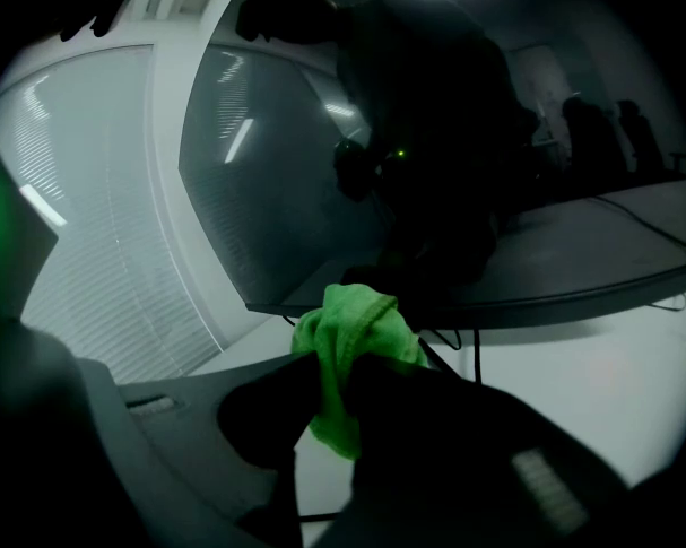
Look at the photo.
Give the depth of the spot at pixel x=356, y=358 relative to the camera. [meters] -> 0.097 m
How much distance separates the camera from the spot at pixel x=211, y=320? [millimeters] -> 454 mm
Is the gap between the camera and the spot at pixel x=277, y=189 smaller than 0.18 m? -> yep
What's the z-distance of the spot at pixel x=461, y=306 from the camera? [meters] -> 0.090 m
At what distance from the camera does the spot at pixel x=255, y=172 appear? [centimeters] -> 12.8 cm
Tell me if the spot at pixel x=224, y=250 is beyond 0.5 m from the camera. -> nope
